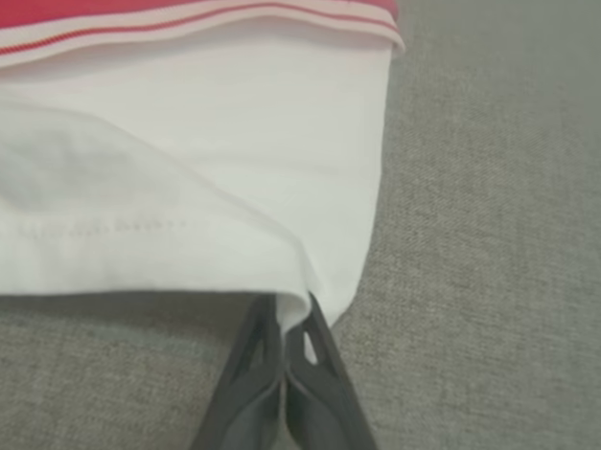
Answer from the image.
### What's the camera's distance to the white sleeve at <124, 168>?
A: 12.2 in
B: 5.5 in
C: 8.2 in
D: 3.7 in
D

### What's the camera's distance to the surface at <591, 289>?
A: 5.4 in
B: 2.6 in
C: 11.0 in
A

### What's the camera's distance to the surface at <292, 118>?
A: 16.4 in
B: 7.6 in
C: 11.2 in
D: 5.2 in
D

